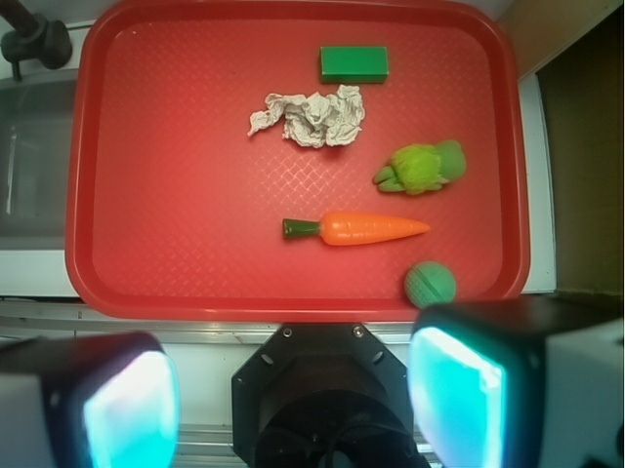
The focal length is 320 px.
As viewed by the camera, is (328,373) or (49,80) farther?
(49,80)

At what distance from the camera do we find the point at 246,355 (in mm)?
288

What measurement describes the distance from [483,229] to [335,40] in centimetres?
22.9

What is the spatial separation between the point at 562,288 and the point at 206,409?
357mm

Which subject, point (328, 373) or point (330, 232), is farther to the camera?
point (330, 232)

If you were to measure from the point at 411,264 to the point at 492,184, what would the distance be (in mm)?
111

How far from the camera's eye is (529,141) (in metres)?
0.304

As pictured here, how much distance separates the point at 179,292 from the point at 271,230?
100mm

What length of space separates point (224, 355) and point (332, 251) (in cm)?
13.5

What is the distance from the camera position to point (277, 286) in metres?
0.289

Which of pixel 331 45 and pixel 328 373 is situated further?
pixel 331 45

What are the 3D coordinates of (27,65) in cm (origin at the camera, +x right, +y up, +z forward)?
(-28.0, 18.0, 30.0)

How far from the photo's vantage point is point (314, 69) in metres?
0.301

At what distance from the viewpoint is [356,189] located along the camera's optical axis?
295mm

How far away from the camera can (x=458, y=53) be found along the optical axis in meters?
0.306

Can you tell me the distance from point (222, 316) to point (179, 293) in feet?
0.151

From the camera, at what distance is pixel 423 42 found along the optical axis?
1.002 feet

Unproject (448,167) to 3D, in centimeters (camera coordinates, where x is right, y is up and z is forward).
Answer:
(12.9, 6.1, 26.9)

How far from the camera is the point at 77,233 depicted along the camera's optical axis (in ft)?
0.916

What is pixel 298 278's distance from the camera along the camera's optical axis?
290 millimetres

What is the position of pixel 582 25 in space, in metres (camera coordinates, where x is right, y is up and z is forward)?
(0.215, 0.160, 0.207)
